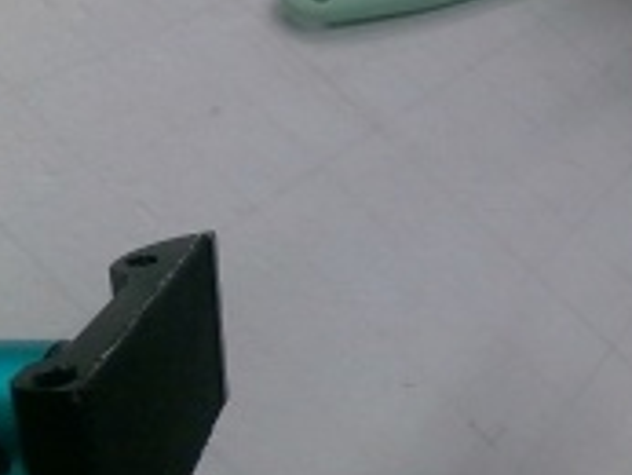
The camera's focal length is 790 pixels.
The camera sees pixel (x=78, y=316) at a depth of 0.136 metres.
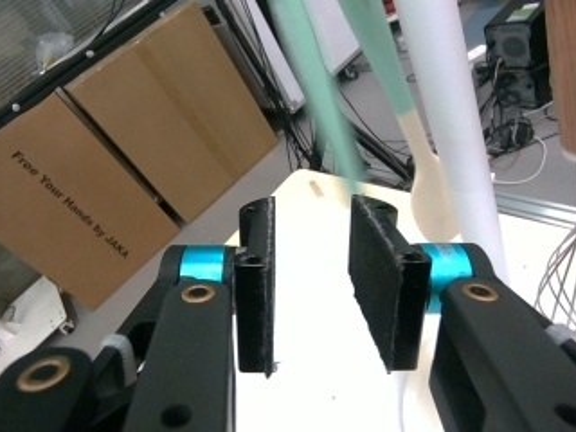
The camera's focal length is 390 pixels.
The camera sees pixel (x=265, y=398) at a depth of 0.483 metres.
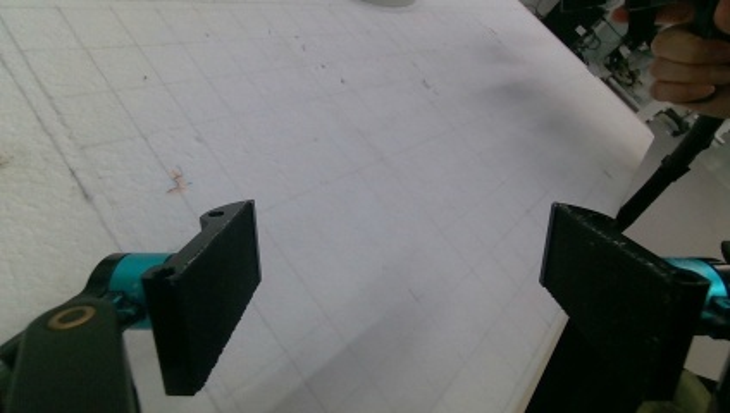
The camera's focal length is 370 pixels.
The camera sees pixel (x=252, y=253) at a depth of 0.099 metres.
